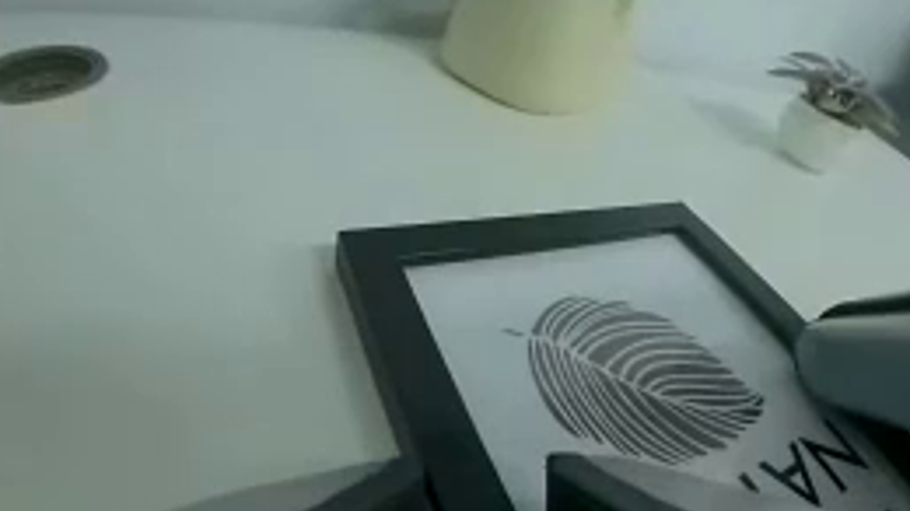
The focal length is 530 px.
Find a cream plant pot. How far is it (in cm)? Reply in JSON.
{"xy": [537, 40], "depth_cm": 28.7}
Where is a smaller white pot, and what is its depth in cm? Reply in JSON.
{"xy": [817, 141], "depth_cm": 33.2}
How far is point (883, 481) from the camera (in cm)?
13.4
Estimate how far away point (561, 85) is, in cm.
30.3
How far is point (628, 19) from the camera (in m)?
0.306
